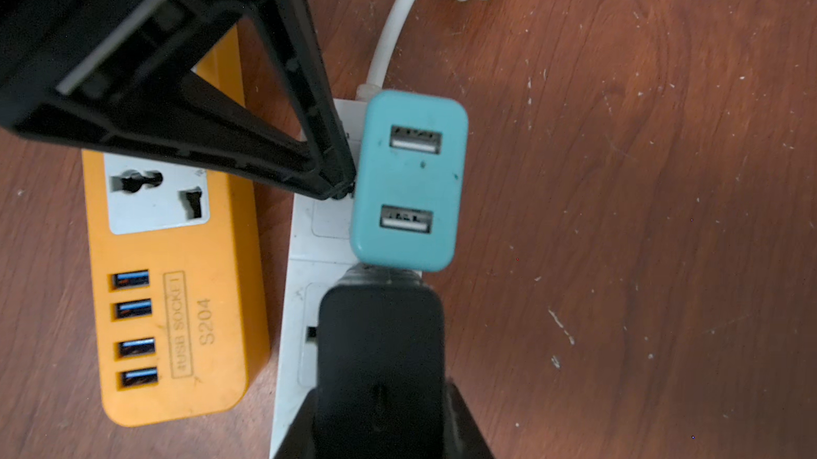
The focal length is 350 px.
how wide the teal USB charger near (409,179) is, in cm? 2.5 cm.
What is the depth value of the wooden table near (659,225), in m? 0.172 m.
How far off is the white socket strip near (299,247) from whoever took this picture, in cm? 12.5 cm.
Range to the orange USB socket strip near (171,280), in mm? 121 mm.
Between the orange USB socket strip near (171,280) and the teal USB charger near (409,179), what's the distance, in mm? 92 mm.
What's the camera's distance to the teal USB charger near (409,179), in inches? 3.3 in.
